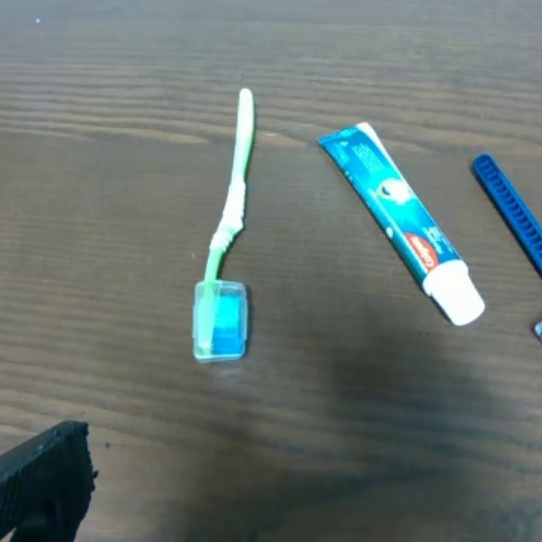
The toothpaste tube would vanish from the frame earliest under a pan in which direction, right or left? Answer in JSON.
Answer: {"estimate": "left"}
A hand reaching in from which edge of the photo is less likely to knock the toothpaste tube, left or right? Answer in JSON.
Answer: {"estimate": "left"}
